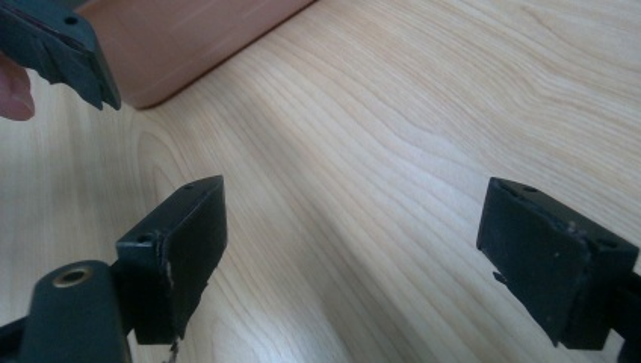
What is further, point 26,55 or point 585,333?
point 26,55

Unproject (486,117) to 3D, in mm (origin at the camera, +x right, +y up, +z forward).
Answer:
(78, 30, 153)

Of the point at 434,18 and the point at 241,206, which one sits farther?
the point at 434,18

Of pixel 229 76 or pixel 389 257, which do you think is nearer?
pixel 389 257

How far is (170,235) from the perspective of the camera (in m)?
0.063

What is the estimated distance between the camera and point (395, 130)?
165 mm

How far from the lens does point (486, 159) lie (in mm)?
142

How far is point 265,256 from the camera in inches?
5.84

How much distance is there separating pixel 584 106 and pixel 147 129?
25.0cm

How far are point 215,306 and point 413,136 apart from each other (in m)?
0.120

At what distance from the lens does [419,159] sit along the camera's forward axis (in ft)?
0.498

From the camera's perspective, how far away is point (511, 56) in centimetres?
16.8

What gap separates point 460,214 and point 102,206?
19.9 centimetres

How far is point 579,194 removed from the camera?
0.124 metres

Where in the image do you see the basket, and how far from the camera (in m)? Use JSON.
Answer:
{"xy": [188, 38], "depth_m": 0.215}

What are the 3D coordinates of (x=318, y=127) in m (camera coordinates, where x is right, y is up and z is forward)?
(-0.001, 0.029, 0.181)

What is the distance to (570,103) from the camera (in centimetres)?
14.5

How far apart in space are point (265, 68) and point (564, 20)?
0.572 feet
